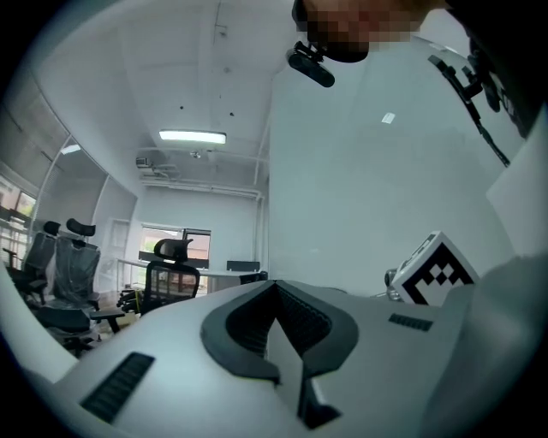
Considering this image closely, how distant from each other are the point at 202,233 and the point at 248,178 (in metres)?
2.113

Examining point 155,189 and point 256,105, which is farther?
point 155,189

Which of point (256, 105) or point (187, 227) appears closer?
point (256, 105)

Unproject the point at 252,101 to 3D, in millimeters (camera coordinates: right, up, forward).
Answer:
(-407, 2153, 1842)

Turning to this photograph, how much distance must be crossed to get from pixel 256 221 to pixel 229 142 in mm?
2224

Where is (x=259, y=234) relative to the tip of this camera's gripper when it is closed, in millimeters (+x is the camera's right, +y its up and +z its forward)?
(-424, -371, 3500)

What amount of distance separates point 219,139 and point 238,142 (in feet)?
3.575

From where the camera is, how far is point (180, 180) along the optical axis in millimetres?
3037

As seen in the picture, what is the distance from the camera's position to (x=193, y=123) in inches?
85.77

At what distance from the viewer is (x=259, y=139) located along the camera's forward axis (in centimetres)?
268.6

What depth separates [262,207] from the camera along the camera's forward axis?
149.51 inches

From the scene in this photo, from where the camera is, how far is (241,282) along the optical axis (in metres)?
1.600

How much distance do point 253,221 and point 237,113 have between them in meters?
2.688

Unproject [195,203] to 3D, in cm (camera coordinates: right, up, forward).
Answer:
(-225.5, 47.8, 335.1)

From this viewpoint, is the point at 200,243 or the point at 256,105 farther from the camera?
the point at 200,243

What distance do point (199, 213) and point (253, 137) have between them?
96.68 inches

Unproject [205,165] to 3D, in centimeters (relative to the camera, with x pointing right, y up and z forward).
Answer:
(-211.9, 166.1, 350.2)

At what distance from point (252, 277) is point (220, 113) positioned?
9.972 ft

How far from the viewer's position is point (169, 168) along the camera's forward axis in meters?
2.871

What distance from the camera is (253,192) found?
11.688ft

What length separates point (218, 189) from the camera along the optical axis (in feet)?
11.010

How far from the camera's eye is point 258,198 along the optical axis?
3.639m

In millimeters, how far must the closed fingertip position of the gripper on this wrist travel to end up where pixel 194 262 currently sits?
3680

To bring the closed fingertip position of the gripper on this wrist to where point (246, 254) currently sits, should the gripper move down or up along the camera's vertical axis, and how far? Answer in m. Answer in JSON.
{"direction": "down", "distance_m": 0.886}
